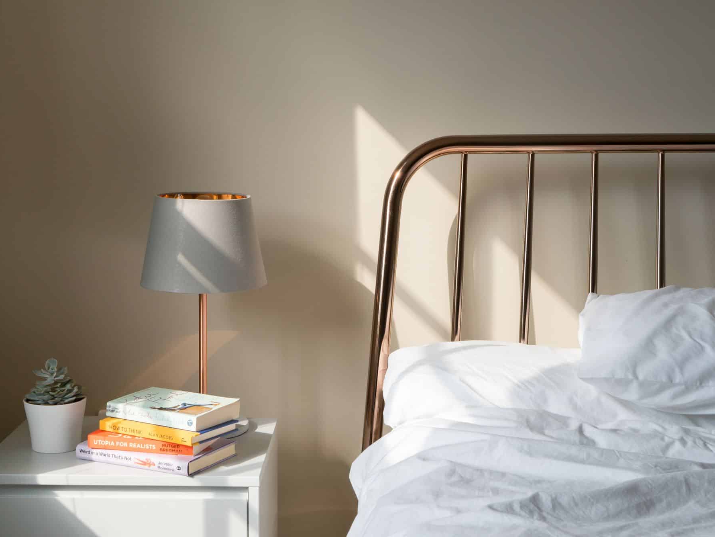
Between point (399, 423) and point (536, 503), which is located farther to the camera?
point (399, 423)

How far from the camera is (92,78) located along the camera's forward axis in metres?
1.63

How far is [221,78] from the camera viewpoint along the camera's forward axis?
1.64 m

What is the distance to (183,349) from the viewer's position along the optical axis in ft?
5.61

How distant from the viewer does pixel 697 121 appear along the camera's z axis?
1.65 m

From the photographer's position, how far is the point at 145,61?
163cm

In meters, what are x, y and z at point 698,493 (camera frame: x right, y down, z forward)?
(0.45, 0.30, 0.90)

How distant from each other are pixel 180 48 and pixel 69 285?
634mm

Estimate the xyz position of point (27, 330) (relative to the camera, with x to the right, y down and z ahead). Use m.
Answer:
(-0.81, 0.15, 1.69)

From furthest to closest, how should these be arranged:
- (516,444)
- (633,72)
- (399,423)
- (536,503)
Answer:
1. (633,72)
2. (399,423)
3. (516,444)
4. (536,503)

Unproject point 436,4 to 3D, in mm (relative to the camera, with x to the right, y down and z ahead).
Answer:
(188, -628, 1621)

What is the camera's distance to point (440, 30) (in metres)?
1.63

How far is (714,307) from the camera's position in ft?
4.07

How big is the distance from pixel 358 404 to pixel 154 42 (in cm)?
101

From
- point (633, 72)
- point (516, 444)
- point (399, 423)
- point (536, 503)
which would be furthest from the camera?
point (633, 72)

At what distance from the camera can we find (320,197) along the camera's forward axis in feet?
5.50

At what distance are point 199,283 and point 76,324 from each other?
1.68 feet

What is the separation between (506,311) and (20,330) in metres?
1.20

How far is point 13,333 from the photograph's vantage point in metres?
1.69

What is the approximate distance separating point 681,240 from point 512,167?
46 centimetres

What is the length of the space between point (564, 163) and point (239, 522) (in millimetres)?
1105

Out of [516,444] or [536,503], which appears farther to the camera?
[516,444]
